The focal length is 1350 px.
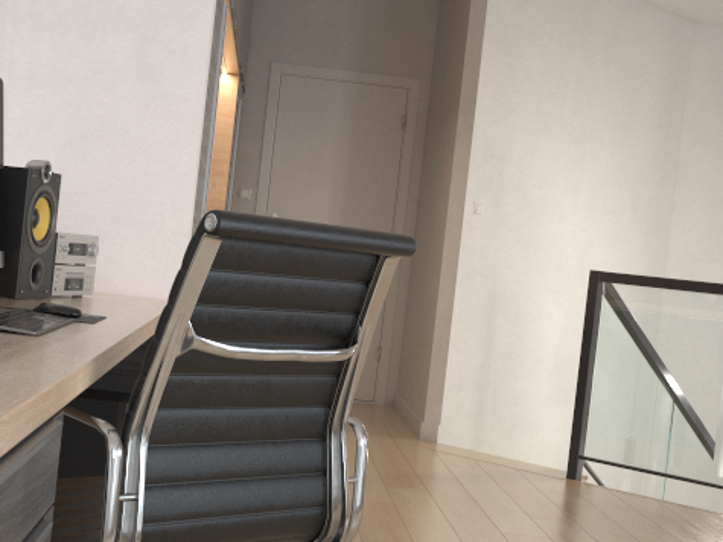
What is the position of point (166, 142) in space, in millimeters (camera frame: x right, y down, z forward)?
(-600, -396, 4141)

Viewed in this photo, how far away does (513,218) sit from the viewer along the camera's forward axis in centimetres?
757

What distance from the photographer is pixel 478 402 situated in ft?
24.5

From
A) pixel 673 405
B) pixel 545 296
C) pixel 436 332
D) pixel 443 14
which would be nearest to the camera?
pixel 673 405

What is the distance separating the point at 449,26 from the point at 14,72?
4.39 metres

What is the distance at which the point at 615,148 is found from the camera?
8.32 meters

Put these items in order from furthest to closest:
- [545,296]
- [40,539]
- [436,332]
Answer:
[545,296], [436,332], [40,539]

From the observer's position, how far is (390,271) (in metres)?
2.28

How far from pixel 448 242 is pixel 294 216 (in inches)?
68.5

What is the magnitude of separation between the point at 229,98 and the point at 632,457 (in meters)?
2.95

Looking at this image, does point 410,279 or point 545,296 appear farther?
point 410,279

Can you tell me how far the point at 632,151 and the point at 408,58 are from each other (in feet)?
5.08

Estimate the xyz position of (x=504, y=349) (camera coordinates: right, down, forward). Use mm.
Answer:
(803, 441, 7617)

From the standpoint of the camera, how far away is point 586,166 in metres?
8.09

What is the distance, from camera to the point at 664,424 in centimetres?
619

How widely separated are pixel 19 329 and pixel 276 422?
1.58 feet

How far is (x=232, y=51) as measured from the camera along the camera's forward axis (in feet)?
21.6

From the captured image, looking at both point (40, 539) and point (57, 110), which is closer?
point (40, 539)

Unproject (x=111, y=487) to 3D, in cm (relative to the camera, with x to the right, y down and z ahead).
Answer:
(-36, 32, 195)

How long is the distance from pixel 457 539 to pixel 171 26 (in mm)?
2011

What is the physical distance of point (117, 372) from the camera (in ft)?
11.6

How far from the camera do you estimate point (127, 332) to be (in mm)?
2639

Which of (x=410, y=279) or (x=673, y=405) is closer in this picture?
(x=673, y=405)
